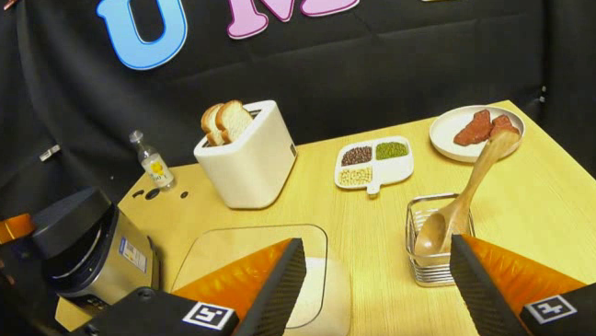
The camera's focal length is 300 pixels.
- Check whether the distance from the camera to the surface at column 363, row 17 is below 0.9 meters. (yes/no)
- yes
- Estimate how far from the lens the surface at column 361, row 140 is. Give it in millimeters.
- 692 millimeters
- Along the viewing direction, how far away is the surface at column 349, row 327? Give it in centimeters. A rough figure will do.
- 32 centimeters
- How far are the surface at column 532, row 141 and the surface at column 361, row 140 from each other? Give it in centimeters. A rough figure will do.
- 39 centimeters
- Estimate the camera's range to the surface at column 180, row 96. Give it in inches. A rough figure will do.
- 32 inches
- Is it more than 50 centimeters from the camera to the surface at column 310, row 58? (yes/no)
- yes
